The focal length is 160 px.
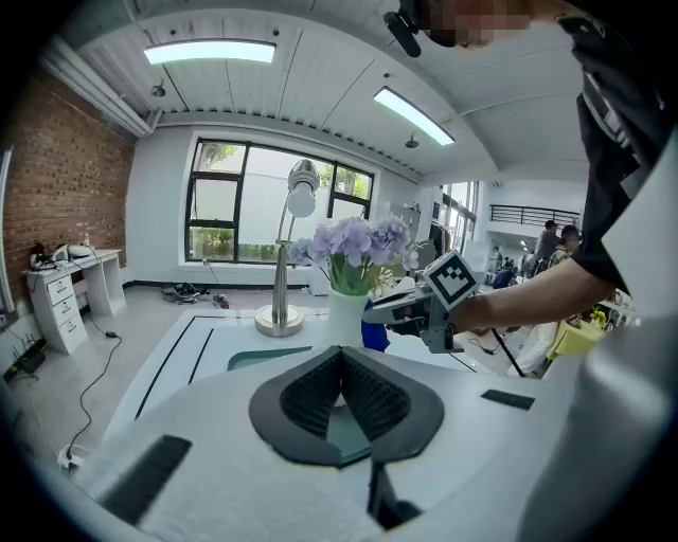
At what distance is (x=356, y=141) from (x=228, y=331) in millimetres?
1946

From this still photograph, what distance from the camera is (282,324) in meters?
0.250

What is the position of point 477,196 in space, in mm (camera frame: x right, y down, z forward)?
(3617, -1980, 3168)

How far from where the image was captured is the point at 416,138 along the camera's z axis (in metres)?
1.154

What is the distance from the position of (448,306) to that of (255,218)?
1766 millimetres

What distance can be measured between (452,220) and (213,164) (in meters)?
3.904

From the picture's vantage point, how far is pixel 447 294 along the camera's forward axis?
0.151 m

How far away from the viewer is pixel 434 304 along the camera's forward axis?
0.161m

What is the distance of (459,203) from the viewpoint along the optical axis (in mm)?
2805

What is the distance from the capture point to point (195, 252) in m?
1.333

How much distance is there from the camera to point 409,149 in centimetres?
137.9

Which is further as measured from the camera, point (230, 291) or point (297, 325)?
point (230, 291)

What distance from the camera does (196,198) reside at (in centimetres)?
119.6

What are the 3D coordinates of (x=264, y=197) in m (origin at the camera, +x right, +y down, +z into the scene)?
(-0.760, -0.774, 1.483)

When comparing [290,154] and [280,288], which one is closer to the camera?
[280,288]

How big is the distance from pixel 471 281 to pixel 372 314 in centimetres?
11.7

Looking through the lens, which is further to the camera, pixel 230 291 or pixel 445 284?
pixel 230 291

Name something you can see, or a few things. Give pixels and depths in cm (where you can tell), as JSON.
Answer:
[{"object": "pot", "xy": [344, 317]}, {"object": "cloth", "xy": [374, 330], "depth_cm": 18.3}]
